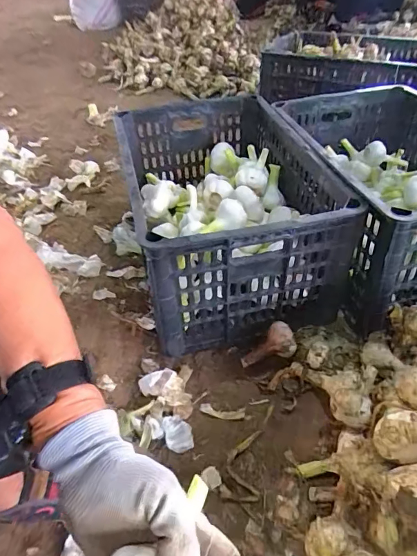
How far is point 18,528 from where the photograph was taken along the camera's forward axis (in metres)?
0.457

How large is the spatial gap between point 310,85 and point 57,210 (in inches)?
33.30

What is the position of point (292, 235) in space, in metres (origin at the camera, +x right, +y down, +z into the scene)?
(0.107, -0.054, 0.502)

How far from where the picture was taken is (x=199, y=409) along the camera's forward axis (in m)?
0.556

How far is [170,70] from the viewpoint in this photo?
190.7 cm

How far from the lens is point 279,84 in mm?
1371

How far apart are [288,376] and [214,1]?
7.796ft

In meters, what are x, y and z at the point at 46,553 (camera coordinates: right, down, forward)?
(-0.178, 0.303, 0.444)

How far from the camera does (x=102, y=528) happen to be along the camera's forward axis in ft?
0.865

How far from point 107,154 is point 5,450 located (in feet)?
3.755

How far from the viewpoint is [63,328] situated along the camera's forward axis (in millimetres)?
320

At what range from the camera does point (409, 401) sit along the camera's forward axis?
1.367 feet

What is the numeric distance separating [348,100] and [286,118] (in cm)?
16.8

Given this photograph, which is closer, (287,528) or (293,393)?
(287,528)

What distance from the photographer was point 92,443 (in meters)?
0.278

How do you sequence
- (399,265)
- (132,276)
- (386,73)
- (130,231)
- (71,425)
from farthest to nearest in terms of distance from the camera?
(386,73)
(130,231)
(132,276)
(399,265)
(71,425)

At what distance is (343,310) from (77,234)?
23.18 inches

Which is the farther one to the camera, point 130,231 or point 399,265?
point 130,231

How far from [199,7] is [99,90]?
37.02 inches

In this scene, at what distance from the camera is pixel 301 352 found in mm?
608

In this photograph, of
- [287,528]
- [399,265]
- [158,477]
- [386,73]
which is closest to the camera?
[158,477]

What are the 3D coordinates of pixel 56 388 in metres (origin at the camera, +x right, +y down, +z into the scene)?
(-0.111, 0.080, 0.291)
